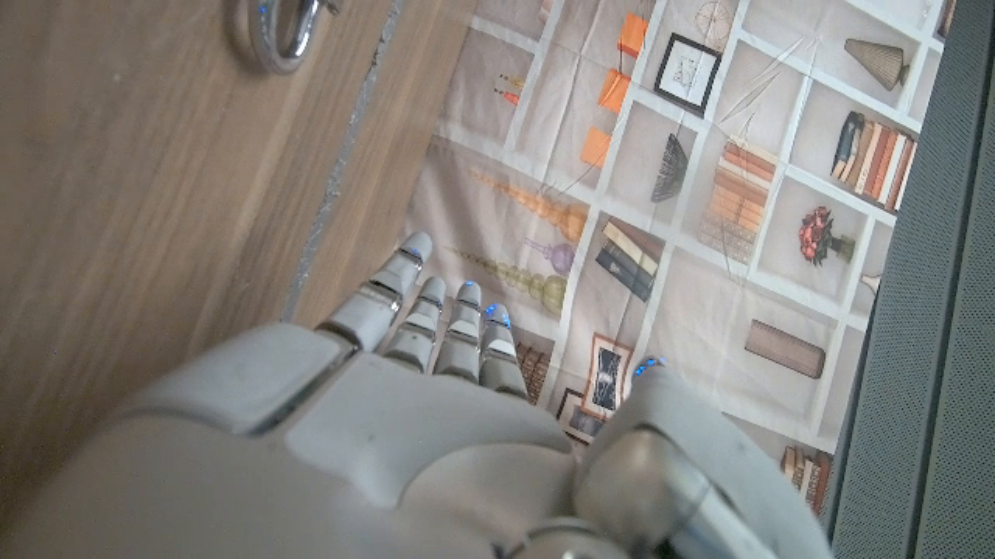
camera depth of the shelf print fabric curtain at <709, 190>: 58.8 cm
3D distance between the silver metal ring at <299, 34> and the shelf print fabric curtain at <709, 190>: 61.9 cm
